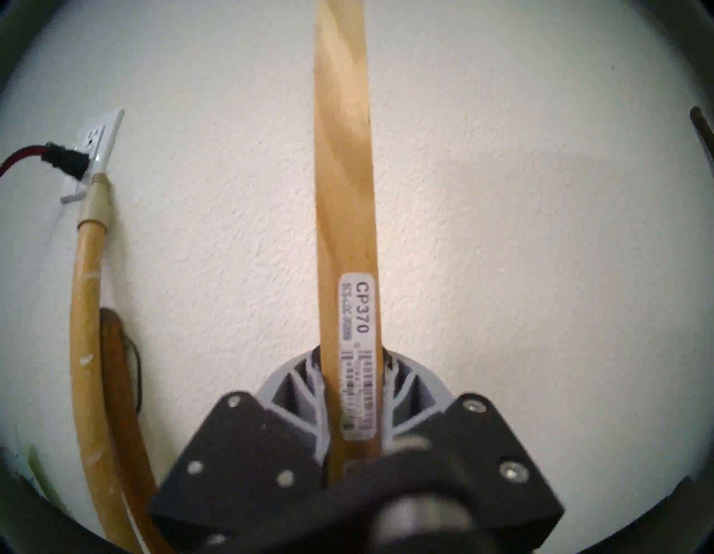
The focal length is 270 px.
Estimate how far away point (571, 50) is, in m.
0.289
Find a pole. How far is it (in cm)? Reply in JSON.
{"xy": [341, 174], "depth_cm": 8.4}
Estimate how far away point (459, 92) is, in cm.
26.4
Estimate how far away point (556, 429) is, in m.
0.206
